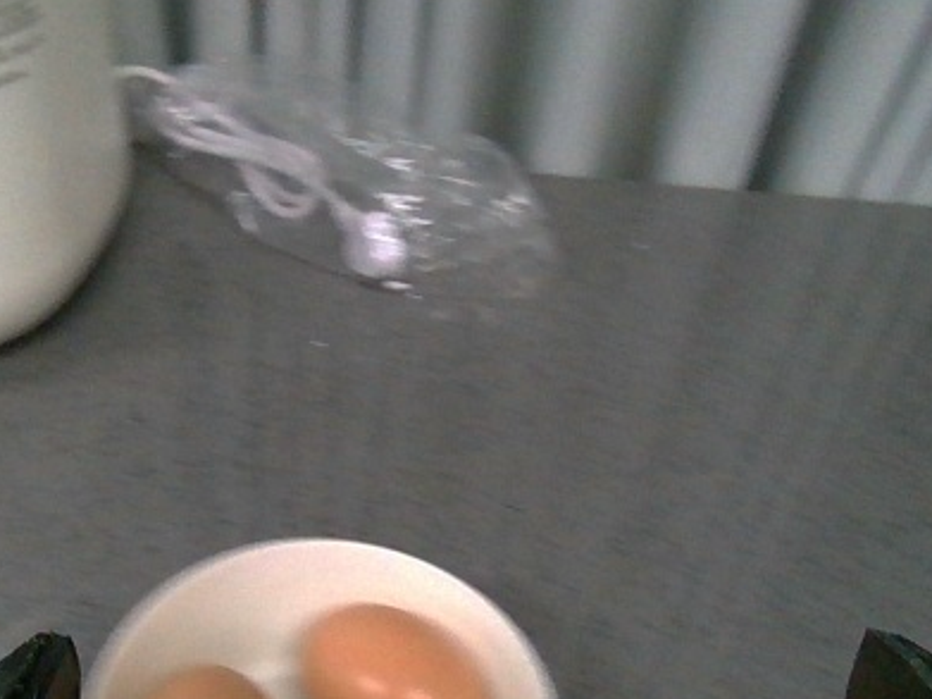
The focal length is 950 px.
Question: After flipping this image so left swaps with right, is the bowl near (241,604) on the left or right?
Answer: Right.

Question: Which way should a virtual pan shift the view, left or right, so that the bowl near (241,604) drifts toward the edge?
Answer: Right.

